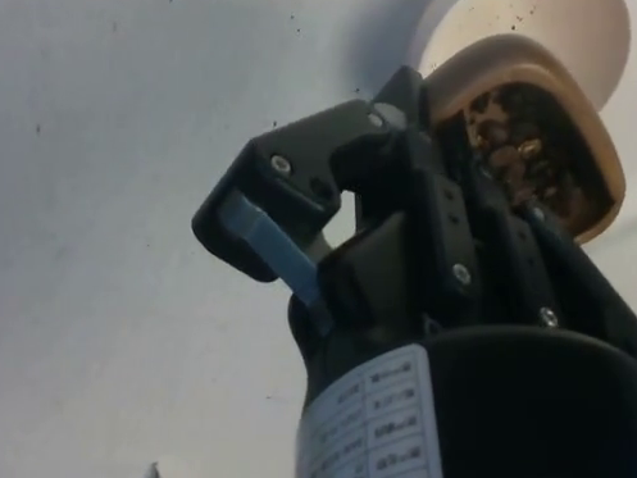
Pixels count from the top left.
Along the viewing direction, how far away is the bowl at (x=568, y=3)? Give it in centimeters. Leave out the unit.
42.0

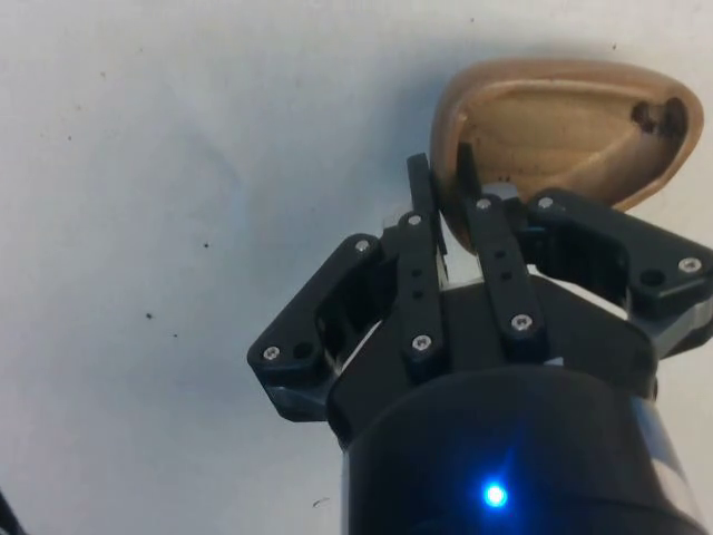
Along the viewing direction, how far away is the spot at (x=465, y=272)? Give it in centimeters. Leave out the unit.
34.0

